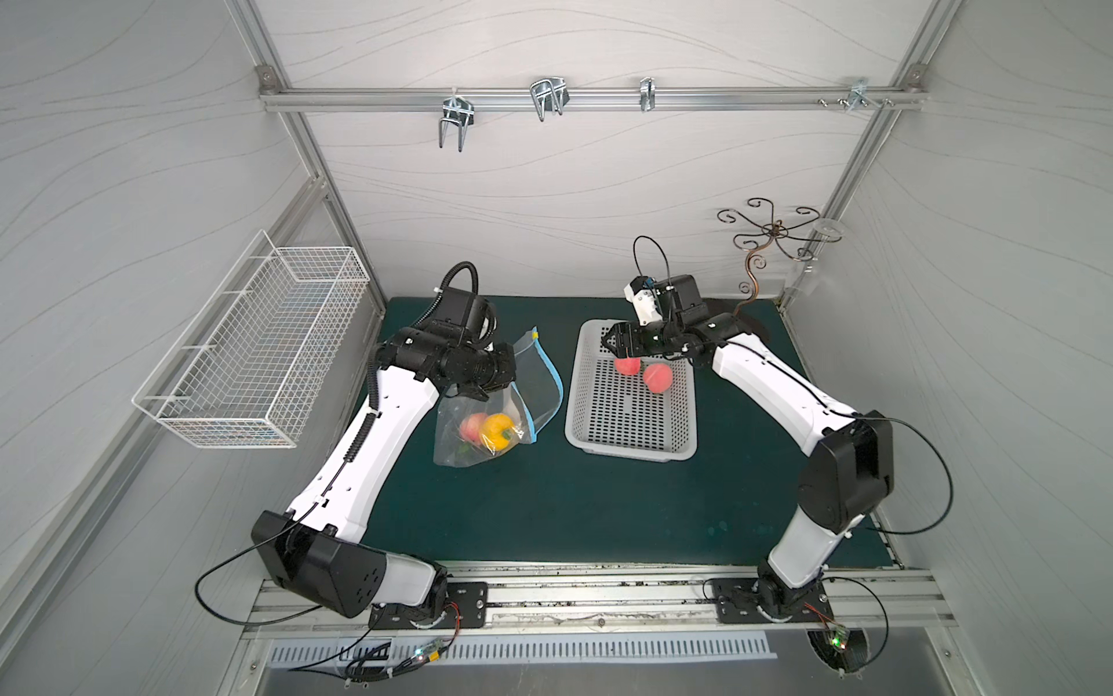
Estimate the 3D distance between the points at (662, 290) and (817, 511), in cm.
36.3
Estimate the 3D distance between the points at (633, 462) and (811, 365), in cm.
60.4
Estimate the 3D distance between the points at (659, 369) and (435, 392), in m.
0.62
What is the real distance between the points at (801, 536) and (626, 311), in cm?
43.4
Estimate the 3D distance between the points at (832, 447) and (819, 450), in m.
0.01
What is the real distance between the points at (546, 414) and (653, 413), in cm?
30.2
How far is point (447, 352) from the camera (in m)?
0.51
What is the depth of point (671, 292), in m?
0.67
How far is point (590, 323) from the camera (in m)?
1.05
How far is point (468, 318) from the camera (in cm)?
58.2
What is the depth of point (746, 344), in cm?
59.0
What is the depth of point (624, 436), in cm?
96.1
